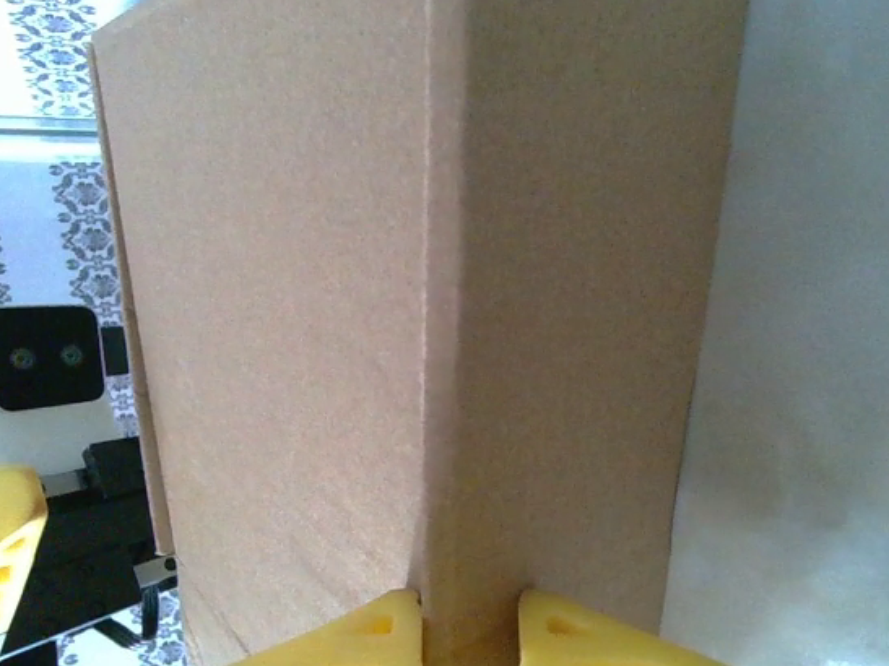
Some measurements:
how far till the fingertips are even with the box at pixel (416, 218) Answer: About 0.6 centimetres.
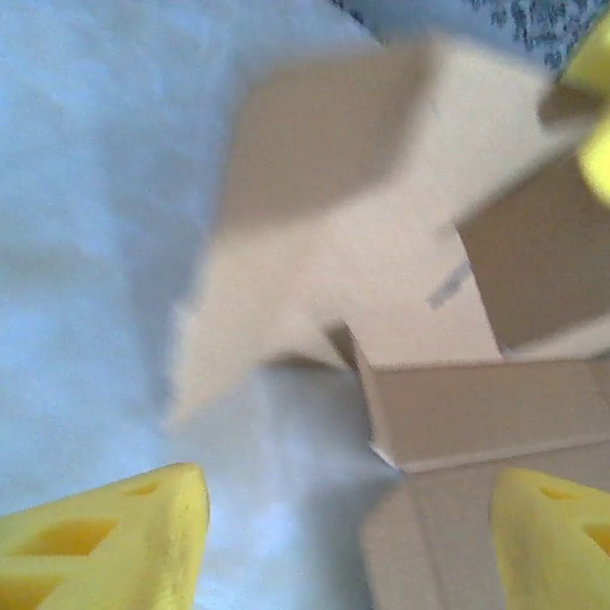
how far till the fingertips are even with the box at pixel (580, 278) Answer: About 4.3 centimetres.
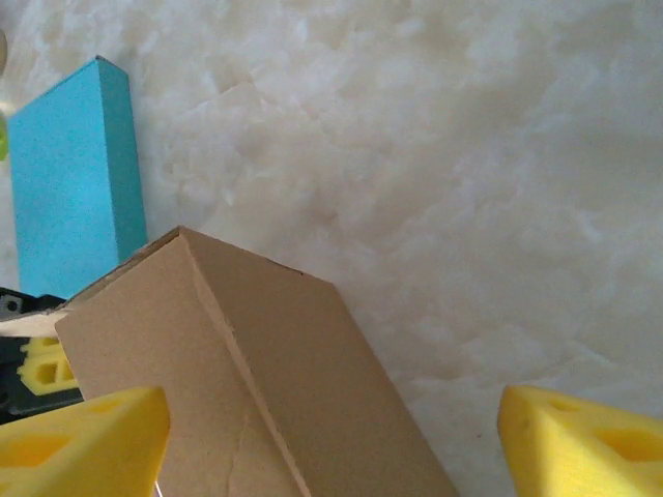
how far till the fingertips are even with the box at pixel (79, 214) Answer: About 24.4 centimetres.
